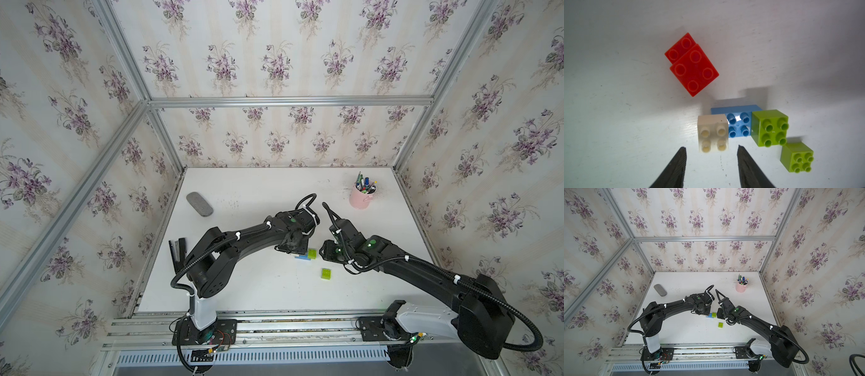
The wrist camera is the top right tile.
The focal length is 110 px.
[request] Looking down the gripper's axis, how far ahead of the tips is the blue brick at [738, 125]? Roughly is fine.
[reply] 4 cm
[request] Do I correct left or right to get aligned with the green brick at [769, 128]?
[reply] right
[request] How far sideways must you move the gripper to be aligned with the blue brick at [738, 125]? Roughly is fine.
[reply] 3 cm right
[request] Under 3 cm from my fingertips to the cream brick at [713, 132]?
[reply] yes
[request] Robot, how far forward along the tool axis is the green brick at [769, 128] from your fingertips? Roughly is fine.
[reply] 2 cm
